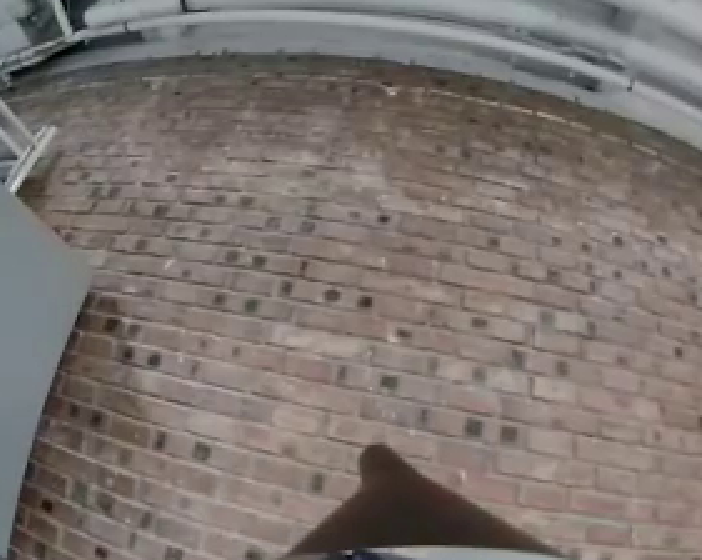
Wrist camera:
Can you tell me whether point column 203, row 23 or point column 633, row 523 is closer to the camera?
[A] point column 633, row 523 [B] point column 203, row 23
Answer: A
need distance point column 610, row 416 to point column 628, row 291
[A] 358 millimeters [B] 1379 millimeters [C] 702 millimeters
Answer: A
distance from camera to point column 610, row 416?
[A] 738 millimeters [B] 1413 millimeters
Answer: A
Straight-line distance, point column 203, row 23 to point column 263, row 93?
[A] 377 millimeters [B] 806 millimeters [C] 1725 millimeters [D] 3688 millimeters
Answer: A
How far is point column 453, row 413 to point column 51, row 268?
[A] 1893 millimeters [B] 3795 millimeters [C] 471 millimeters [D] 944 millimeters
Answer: D
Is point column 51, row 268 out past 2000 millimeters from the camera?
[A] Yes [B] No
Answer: B
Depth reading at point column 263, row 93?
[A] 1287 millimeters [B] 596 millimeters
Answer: A
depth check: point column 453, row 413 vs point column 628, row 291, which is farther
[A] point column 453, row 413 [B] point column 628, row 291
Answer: B
